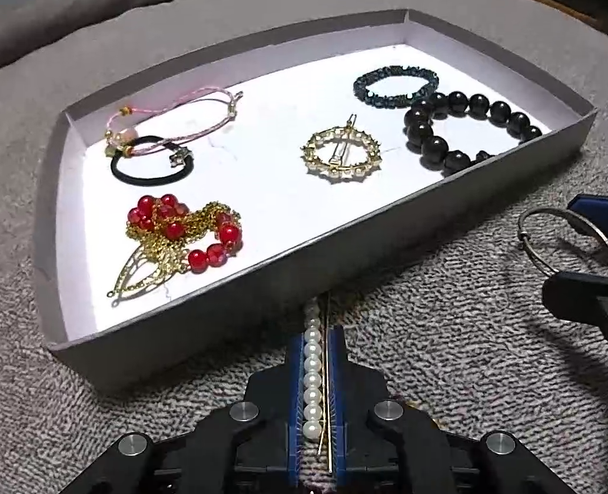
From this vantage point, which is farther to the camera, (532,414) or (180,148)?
(180,148)

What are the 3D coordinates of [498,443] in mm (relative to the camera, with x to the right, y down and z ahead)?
(43, 43, 63)

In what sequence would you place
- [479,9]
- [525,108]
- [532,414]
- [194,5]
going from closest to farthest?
[532,414]
[525,108]
[479,9]
[194,5]

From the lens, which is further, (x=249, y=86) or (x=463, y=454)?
(x=249, y=86)

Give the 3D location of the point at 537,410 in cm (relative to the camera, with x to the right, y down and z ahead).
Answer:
(7.5, 5.3, 9.0)

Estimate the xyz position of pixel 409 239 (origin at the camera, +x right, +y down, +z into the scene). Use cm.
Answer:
(3.8, -0.3, 12.8)

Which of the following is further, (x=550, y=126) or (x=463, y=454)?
(x=550, y=126)

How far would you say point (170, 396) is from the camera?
10.8cm

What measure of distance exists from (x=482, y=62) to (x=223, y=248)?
232mm

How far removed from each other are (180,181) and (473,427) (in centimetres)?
16.7

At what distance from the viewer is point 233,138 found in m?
0.20

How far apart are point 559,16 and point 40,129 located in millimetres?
858

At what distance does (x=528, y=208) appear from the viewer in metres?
0.15

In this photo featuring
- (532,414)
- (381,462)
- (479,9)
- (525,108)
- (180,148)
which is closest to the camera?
(381,462)

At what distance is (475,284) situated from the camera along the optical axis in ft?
0.41

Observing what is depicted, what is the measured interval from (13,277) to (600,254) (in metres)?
0.29

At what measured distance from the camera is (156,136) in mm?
202

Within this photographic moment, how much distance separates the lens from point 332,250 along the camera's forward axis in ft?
0.35

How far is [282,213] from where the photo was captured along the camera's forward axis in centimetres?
15.6

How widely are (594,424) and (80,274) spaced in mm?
205

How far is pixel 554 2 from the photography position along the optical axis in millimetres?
893

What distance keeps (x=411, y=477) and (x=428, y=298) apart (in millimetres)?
76

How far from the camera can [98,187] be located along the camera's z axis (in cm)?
18.1
